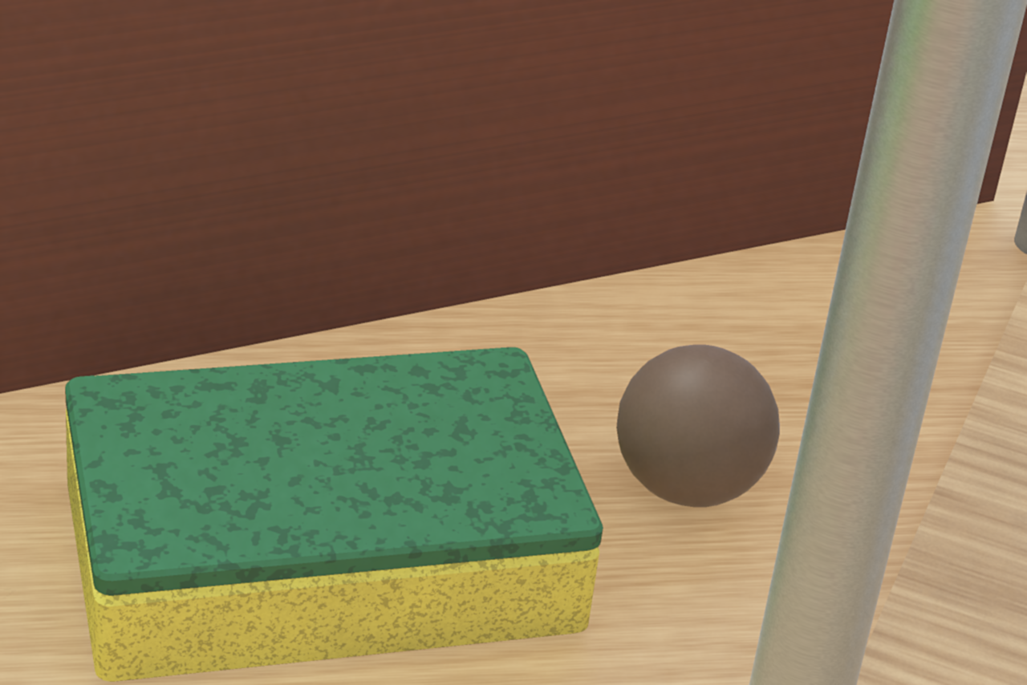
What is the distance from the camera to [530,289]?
62.3 cm

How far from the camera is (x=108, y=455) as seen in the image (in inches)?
19.47

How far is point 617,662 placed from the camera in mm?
501

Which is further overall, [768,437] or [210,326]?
[210,326]

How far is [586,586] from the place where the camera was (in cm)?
49.8

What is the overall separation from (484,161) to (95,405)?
0.14 m

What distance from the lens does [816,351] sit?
612mm

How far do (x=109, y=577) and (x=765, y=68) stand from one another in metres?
0.25

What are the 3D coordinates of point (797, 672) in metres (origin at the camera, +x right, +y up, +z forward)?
(0.050, -0.058, 0.389)

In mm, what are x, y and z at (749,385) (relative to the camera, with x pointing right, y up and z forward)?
(56, -10, 531)

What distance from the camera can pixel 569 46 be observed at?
0.58 metres

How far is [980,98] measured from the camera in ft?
1.06

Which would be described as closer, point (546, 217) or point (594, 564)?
point (594, 564)

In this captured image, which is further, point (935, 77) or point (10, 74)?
point (10, 74)

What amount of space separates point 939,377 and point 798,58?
0.318ft

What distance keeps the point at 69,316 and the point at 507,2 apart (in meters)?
0.14

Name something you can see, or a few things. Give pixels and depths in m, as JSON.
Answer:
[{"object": "ball", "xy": [698, 425], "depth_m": 0.525}]

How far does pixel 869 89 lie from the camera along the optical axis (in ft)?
2.10
